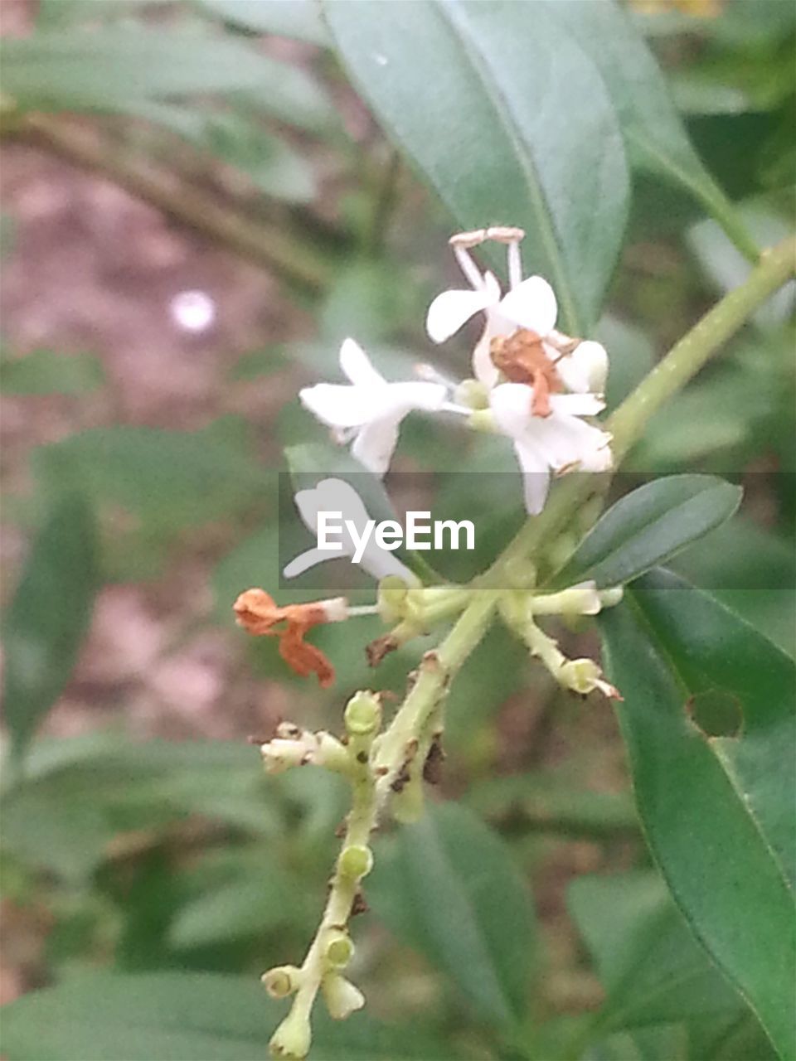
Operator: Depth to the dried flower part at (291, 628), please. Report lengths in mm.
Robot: 176 mm.
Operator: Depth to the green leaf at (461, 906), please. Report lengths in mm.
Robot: 261 mm.
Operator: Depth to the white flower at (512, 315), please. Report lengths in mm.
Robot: 175 mm.
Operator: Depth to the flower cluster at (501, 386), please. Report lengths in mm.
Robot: 174 mm.
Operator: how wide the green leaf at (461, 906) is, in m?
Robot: 0.017 m.
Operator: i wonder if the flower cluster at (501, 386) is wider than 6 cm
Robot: Nope.
